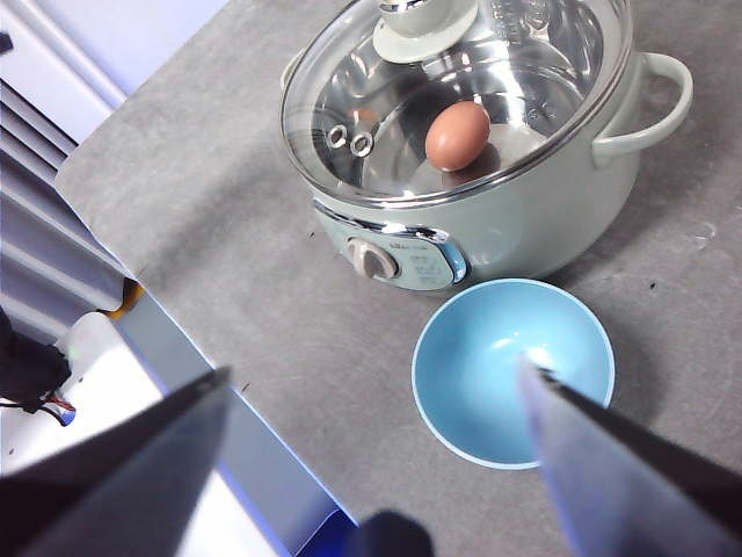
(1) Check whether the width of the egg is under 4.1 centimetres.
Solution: no
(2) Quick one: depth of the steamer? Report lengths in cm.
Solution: about 32.1 centimetres
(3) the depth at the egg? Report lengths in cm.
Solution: about 38.7 centimetres
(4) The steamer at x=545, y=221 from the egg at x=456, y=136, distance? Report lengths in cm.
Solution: about 10.6 centimetres
